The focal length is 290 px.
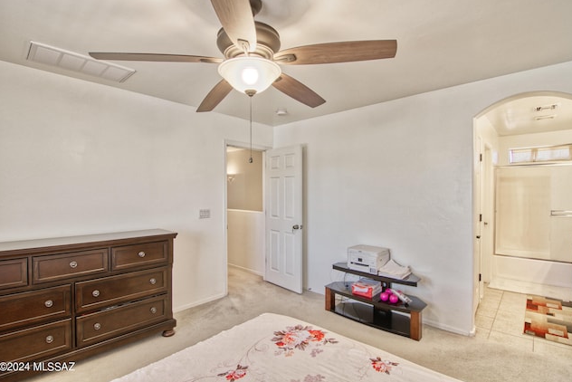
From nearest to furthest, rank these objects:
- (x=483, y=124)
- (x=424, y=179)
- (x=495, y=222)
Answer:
(x=424, y=179) → (x=483, y=124) → (x=495, y=222)

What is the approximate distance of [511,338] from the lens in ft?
8.90

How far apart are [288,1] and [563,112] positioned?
3.95 metres

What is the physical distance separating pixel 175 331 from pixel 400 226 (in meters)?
2.59

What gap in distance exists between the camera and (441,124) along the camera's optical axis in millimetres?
2890

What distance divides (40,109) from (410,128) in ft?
11.6

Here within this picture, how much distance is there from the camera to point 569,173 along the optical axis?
4527 millimetres

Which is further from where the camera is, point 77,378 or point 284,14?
point 77,378

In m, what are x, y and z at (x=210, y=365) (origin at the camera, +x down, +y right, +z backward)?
(0.79, -0.34, -1.31)

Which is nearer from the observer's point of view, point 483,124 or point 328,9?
point 328,9

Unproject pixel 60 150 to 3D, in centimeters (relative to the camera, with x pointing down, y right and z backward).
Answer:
(-36, -201, -256)

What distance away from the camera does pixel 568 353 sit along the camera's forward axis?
2448 mm

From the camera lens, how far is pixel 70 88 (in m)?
2.60

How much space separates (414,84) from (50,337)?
12.2 feet

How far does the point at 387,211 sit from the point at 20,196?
3.49 meters

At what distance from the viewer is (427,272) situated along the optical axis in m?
2.98

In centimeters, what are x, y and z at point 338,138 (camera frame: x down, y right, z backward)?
(-68, 69, -374)

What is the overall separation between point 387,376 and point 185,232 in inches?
108

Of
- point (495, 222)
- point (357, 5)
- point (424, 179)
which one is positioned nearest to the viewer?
point (357, 5)

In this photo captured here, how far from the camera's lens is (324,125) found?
389cm

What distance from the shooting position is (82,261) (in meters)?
2.27

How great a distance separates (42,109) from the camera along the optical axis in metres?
2.47

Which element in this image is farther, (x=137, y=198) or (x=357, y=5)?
(x=137, y=198)
